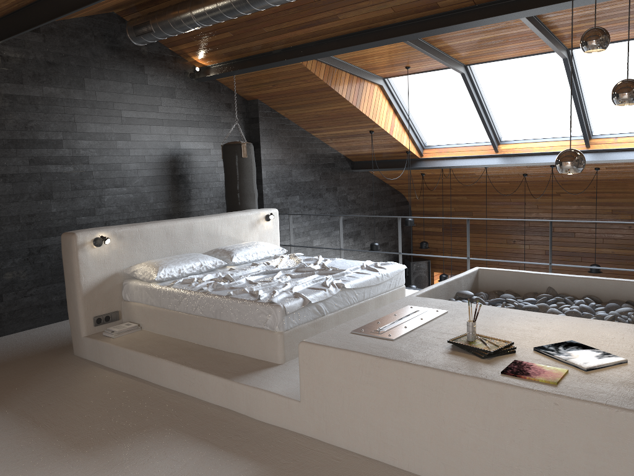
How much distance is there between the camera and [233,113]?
8091mm

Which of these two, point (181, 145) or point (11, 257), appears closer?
point (11, 257)

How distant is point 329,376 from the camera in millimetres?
3092

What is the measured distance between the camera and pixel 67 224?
20.1 feet

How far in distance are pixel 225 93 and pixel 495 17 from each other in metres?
4.21

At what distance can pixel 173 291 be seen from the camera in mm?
4582

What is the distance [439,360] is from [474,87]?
5.89 meters

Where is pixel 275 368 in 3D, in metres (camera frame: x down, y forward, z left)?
(0.91, 3.82, 0.29)

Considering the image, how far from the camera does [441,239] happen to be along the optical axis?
38.4 ft

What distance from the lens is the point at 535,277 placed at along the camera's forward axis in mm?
4800

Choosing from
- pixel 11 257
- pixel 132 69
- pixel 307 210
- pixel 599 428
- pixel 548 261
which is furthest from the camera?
pixel 548 261

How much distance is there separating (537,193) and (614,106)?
9.50 feet

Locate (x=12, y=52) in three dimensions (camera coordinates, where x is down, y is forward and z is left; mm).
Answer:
(-1874, 5583, 3101)

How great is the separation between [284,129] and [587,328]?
247 inches

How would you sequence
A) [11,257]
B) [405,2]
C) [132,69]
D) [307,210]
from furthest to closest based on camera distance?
[307,210]
[132,69]
[11,257]
[405,2]

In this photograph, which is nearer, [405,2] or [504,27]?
[405,2]

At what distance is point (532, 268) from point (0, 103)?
360 inches

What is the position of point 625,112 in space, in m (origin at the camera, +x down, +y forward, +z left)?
(-1.64, 7.27, -4.09)

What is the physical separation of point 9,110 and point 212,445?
4280 millimetres

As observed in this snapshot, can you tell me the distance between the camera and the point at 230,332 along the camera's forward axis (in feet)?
13.7

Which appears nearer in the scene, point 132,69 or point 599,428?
point 599,428

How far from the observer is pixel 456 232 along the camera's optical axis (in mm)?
11478

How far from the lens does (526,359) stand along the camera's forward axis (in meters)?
2.74
